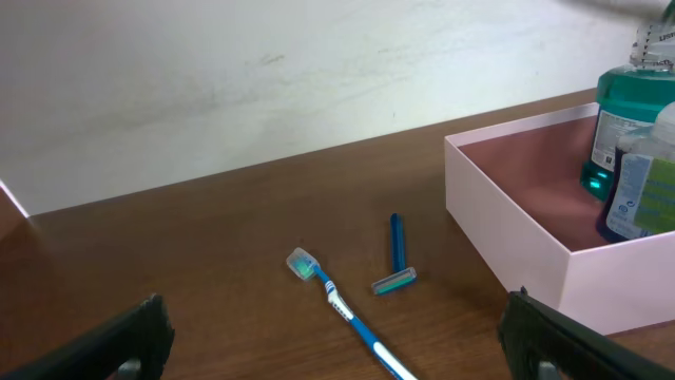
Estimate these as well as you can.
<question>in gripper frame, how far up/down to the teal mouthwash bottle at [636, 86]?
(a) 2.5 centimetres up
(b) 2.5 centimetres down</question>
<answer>a</answer>
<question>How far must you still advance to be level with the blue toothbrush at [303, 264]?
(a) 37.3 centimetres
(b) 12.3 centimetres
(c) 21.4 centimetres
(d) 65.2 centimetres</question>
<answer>c</answer>
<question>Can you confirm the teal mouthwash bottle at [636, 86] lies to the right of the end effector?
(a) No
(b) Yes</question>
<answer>b</answer>
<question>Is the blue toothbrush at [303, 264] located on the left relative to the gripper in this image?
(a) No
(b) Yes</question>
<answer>b</answer>
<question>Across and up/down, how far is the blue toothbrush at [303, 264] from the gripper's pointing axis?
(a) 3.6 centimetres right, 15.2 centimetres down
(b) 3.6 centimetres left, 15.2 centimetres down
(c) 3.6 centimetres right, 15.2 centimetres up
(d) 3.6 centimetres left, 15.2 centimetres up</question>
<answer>b</answer>
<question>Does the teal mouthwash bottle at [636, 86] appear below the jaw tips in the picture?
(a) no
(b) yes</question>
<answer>a</answer>
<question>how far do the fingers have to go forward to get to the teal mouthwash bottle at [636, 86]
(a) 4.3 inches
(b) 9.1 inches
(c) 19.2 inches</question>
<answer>b</answer>
